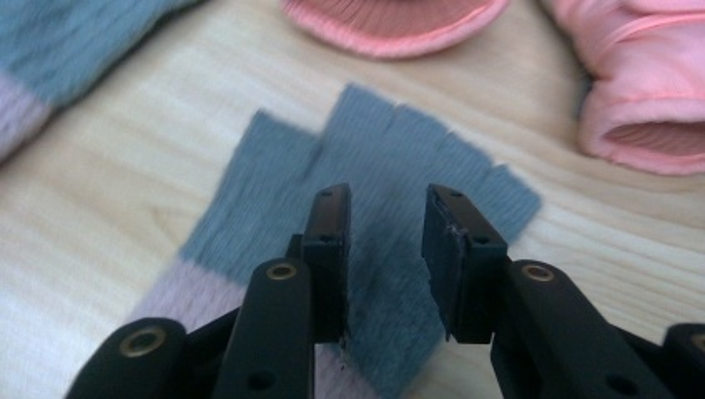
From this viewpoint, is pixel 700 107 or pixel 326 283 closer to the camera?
pixel 326 283

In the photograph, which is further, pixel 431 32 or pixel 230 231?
pixel 431 32

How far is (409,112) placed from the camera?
0.513ft

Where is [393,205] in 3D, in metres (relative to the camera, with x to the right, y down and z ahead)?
(0.016, 0.002, 0.139)

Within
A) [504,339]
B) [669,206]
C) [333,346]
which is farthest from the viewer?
[669,206]

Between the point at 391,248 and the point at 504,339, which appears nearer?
the point at 504,339

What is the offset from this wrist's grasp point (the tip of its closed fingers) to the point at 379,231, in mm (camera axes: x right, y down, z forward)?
(1, 5, 17)

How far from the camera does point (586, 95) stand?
17.9cm

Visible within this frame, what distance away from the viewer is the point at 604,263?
0.148 meters

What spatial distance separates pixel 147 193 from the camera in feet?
0.464

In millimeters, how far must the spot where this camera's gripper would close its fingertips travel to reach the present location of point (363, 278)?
26

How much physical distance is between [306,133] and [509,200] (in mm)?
85

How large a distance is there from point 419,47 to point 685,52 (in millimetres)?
96

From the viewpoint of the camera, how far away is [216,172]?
147mm

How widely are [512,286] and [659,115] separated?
108 millimetres

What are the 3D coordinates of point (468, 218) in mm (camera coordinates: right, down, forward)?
(27, 4, 83)

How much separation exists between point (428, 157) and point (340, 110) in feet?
0.139

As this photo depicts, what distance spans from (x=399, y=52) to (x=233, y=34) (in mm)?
81

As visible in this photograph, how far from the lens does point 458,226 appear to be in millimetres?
80

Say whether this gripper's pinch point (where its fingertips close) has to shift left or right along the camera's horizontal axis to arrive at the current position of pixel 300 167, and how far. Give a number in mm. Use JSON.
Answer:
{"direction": "left", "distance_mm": 29}

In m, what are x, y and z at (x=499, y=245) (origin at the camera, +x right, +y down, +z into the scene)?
(0.029, 0.009, 0.072)

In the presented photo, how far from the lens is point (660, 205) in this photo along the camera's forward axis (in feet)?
0.524

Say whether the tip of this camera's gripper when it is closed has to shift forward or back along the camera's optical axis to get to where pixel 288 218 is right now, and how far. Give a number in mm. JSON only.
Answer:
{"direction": "forward", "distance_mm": 21}

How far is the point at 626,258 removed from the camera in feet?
0.489

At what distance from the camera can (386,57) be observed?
17.0cm

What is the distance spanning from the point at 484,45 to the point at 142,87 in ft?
0.543

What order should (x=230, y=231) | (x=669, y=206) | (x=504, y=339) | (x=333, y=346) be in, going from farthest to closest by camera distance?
(x=669, y=206) > (x=230, y=231) > (x=333, y=346) > (x=504, y=339)
